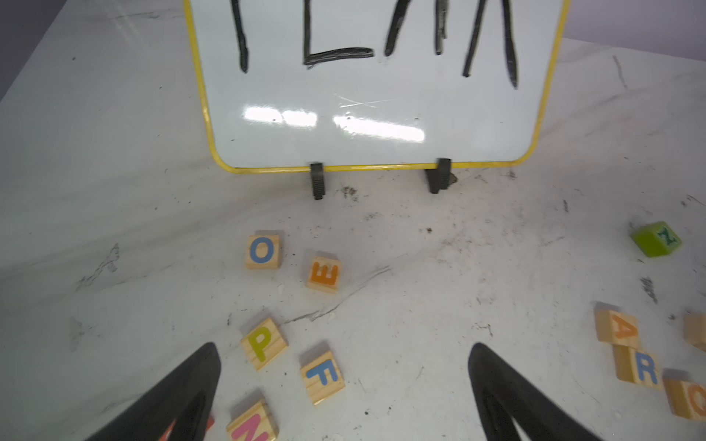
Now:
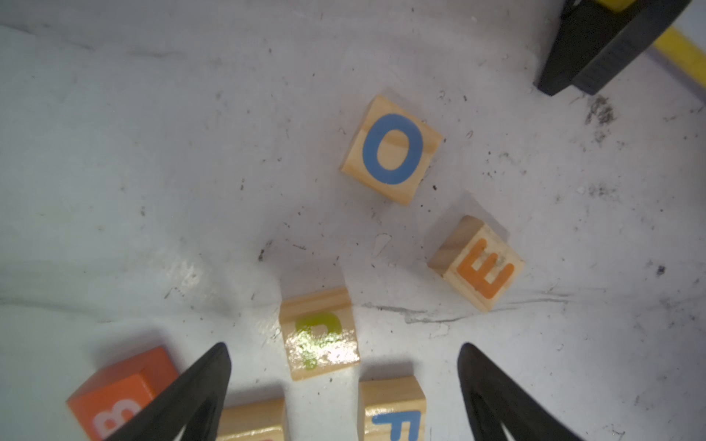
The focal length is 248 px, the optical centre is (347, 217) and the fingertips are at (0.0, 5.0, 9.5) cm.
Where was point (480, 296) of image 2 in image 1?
[329, 286]
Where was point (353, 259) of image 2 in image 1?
[271, 303]
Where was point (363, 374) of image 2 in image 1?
[301, 361]
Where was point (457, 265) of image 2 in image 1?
[310, 278]
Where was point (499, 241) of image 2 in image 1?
[324, 259]
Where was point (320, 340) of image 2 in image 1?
[262, 343]
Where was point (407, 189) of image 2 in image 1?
[274, 260]
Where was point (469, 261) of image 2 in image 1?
[314, 274]
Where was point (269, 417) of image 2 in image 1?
[254, 404]
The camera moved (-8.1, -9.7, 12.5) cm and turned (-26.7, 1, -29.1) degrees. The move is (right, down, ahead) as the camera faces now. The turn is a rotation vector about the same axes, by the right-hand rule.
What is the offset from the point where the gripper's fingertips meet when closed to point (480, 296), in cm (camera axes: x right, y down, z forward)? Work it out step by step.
Match in image 1: (329, 286)
Lens distortion: small
With the camera's turn undone = (329, 286) rotated by (26.7, -1, 29.1) degrees = (323, 154)
Shift in x = 323 - 480 = -157 px
Pixels from centre = 323 - 347 = -24 px
Depth = (focal length × move right - pixels from centre × move ahead) / shift = (248 × (-8.1) - (-24) × 12.5) / (-157) = (-2008.8 - (-300)) / (-157) = -1708.8 / (-157) = 10.9 cm
Right of the camera ≈ 5.9 cm
Down from the camera ≈ 3.3 cm
Offset = (right, down, depth) - fingertips = (5.9, 3.3, 10.9) - (0.0, 5.0, 9.5) = (5.9, -1.7, 1.4) cm
Between the fingers? no
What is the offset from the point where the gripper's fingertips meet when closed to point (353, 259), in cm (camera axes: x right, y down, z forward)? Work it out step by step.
Match in image 1: (271, 303)
Lens distortion: small
With the camera's turn undone = (271, 303) rotated by (26.7, -1, 29.1) degrees = (264, 141)
Shift in y = 141 - 259 = -118 px
Pixels from centre = 141 - 217 = -76 px
Depth = (focal length × move down - pixels from centre × move ahead) / shift = (248 × (-9.7) - (-76) × 12.5) / (-118) = (-2405.6 - (-950)) / (-118) = -1455.6 / (-118) = 12.3 cm
Right of the camera = (x - centre x) × depth / focal length = (353 - 347) × 12.3 / 248 = 0.3 cm
Down from the camera = (y - centre y) × depth / focal length = (259 - 217) × 12.3 / 248 = 2.1 cm
Offset = (right, down, depth) - fingertips = (0.3, 2.1, 12.3) - (0.0, 5.0, 9.5) = (0.3, -2.9, 2.8) cm
Between the fingers? no
